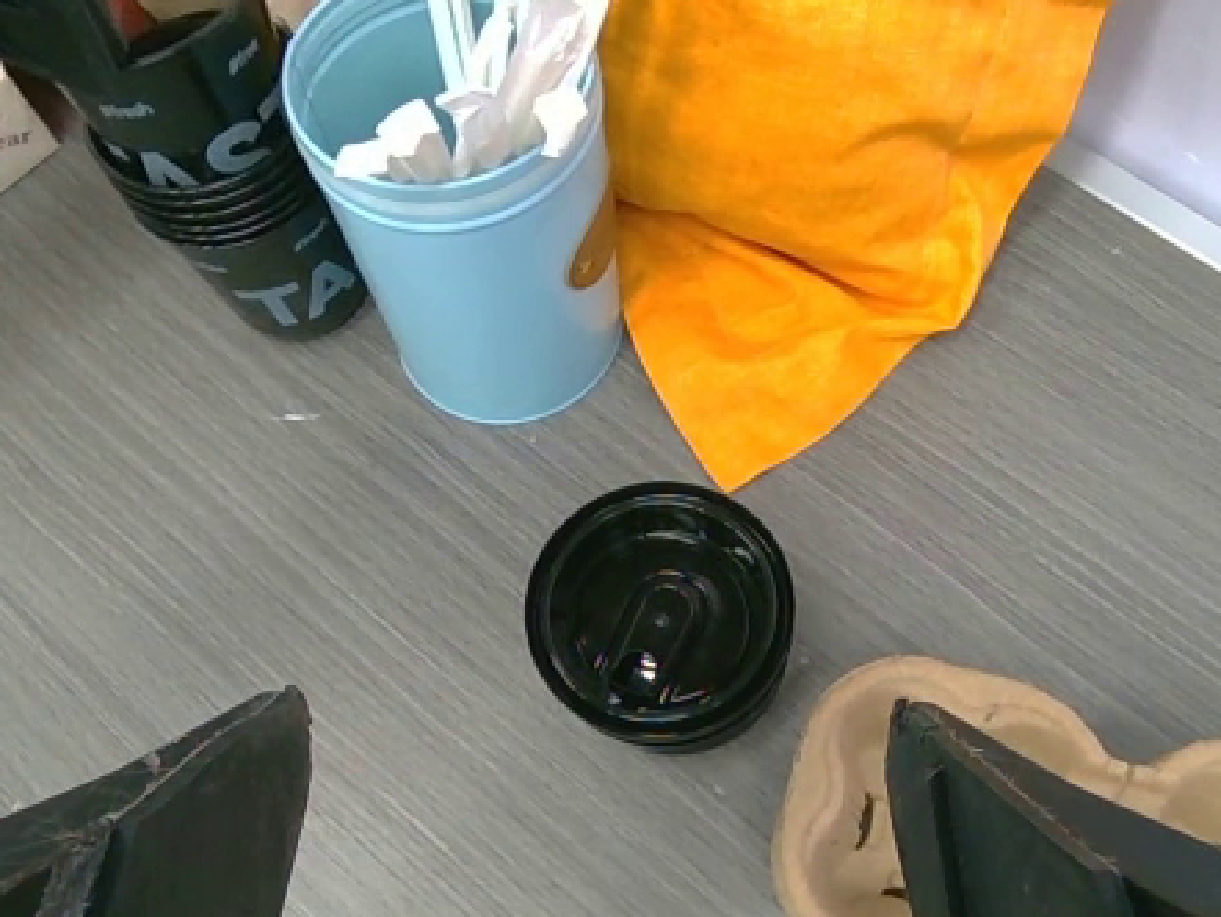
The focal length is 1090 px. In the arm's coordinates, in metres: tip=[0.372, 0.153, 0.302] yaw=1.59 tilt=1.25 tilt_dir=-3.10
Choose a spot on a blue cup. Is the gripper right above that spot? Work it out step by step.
Blue cup: pixel (493, 277)
Spot straight below the gripper: (642, 915)
Error right in the image ~ -0.050 m
Error up in the image ~ 0.210 m
Image right, in the arm's axes = (cos(yaw), sin(yaw)) = (cos(1.59), sin(1.59)) = (-0.019, 1.000)
Image up, in the arm's axes = (-sin(yaw), cos(yaw)) = (-1.000, -0.019)
Move = error right * image right + error up * image up = -0.050 * (-0.019, 1.000) + 0.210 * (-1.000, -0.019) = (-0.209, -0.054) m
Target = tip + move = (0.372, 0.153) + (-0.209, -0.054) = (0.163, 0.099) m
Distance to move = sqrt((-0.209)**2 + (-0.054)**2) = 0.216 m
Lined up (within 0.02 m)? 0.216 >= 0.02, so no
